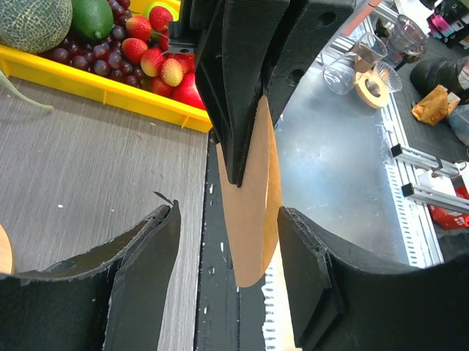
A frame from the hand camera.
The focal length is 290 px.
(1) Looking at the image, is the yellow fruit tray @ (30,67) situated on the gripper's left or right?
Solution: Left.
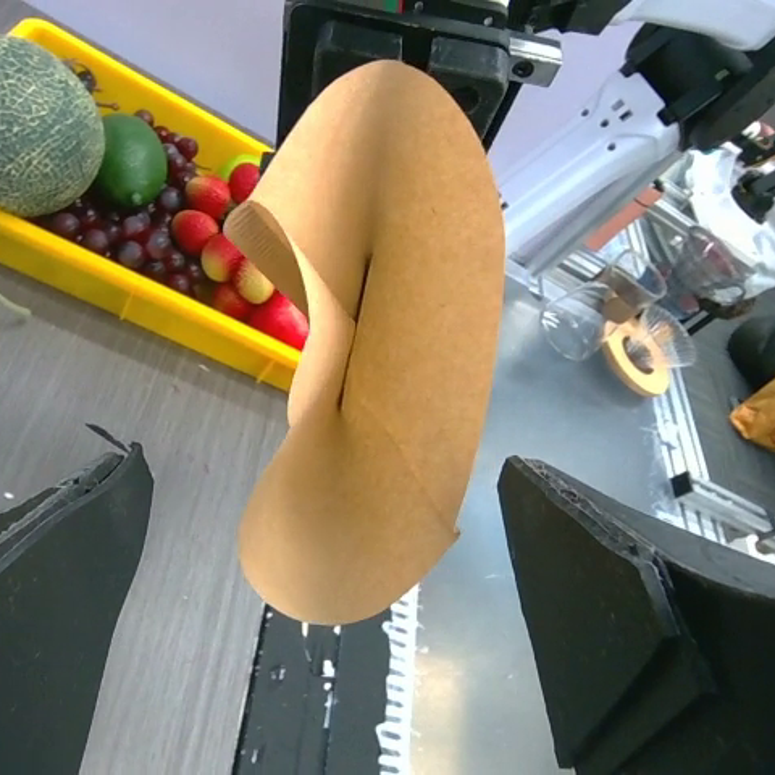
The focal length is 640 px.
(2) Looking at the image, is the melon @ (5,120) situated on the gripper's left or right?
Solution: Left.
